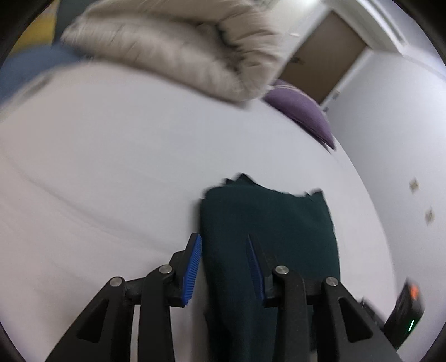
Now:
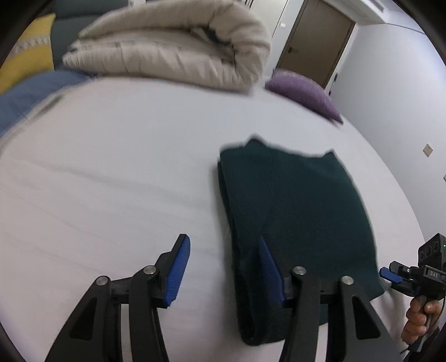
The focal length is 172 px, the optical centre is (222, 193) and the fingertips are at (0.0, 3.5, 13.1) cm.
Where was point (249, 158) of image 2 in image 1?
[235, 197]
